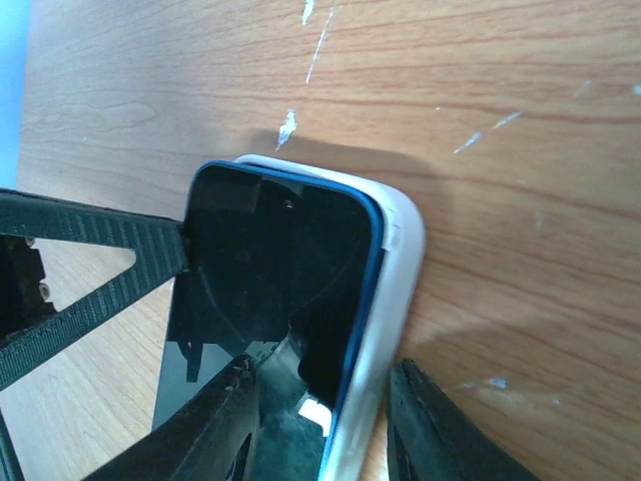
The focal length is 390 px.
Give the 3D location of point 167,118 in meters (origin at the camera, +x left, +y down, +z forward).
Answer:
(0.073, -0.057, 0.186)

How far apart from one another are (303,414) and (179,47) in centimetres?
16.8

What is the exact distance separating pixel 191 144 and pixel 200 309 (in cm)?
8.0

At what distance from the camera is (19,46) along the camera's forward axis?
1.495 ft

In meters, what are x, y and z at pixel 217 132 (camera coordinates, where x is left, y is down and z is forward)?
(0.041, -0.042, 0.157)

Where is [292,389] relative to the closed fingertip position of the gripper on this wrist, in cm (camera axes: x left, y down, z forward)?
(0.8, 0.6, 0.5)

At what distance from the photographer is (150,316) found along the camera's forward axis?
0.192m

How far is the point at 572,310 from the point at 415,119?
0.055 m

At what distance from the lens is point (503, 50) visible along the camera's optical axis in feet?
0.274

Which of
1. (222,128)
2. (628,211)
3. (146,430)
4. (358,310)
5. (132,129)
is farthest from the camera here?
(132,129)

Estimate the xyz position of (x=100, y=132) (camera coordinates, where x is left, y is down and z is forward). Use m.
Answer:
(0.140, -0.067, 0.248)

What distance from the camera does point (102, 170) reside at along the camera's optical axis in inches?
9.56

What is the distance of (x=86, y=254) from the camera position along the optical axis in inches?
10.14

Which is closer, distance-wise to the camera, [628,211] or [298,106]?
[628,211]

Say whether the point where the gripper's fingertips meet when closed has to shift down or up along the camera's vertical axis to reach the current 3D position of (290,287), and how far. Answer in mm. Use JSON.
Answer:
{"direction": "up", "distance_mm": 20}

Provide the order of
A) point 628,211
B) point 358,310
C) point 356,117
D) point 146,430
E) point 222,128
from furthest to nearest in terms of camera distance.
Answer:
1. point 146,430
2. point 222,128
3. point 356,117
4. point 358,310
5. point 628,211

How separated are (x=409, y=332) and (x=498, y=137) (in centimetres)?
4.9

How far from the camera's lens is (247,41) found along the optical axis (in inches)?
5.72

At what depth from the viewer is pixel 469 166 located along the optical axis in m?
0.088

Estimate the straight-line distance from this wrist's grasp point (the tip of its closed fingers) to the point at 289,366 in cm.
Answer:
1.1

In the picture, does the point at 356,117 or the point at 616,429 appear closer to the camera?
the point at 616,429

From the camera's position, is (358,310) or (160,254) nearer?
(358,310)

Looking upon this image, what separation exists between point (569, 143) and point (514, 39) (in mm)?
26

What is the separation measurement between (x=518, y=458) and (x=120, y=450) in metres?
0.212

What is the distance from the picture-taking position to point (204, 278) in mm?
125

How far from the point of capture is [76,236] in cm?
11.4

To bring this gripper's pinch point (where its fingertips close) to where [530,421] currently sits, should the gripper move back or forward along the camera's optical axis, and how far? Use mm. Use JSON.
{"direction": "back", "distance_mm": 18}
